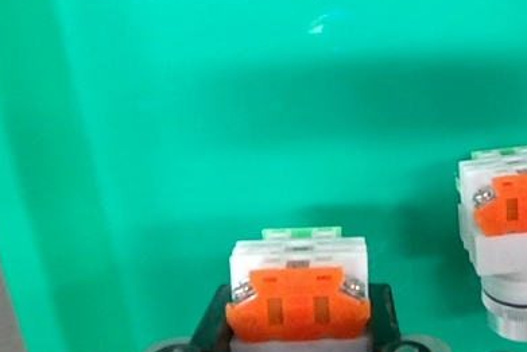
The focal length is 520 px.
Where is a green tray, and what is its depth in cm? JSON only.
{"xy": [219, 26], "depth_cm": 18.1}
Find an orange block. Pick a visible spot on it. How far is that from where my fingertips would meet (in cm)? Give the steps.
Where the fingertips would meet: at (305, 336), depth ≈ 16.4 cm
Orange block: at (302, 302), depth ≈ 13.4 cm
Forward = object depth − fingertip depth = 13.4 − 16.4 = -3.0 cm
Right of the fingertips ≈ 0.1 cm
Down from the fingertips ≈ -2.0 cm
Total distance = √(forward² + right² + down²) = √((-3.0)² + 0.1² + (-2.0)²) = 3.6 cm
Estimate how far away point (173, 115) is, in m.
0.190
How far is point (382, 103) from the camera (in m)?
0.188
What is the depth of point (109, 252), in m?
0.202
